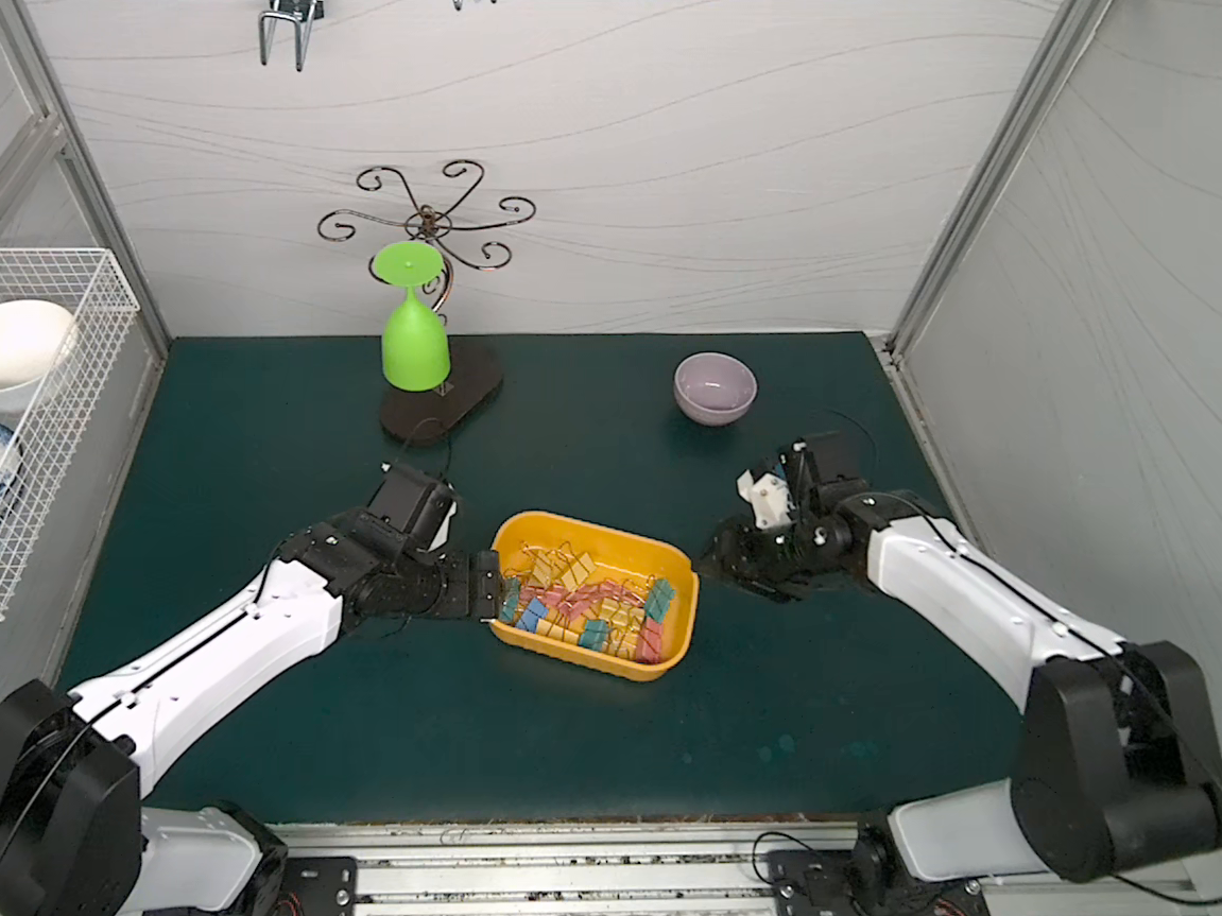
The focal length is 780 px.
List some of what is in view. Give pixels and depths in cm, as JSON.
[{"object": "yellow plastic storage box", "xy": [618, 603], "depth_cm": 90.6}, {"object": "dark metal cup stand", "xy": [477, 376], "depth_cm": 118.3}, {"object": "lilac ceramic bowl", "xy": [711, 386], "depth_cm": 114.5}, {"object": "green plastic goblet", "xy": [416, 338], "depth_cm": 91.4}]
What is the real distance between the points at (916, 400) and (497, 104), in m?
0.811
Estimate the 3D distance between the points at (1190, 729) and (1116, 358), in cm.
55.0
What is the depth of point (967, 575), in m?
0.552
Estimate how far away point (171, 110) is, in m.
0.972
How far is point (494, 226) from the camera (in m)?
0.911
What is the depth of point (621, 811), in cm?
80.1
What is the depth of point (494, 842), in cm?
80.8
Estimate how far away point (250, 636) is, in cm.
51.6
